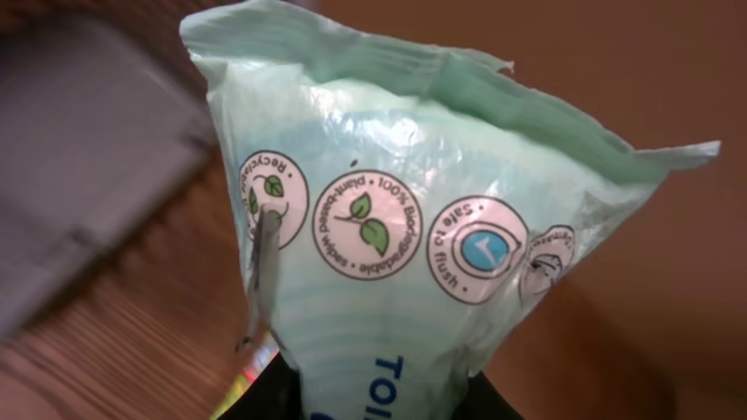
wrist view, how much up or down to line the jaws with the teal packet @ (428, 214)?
4.2cm up
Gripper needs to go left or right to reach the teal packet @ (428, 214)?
Right
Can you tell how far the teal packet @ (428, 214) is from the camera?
6.7cm
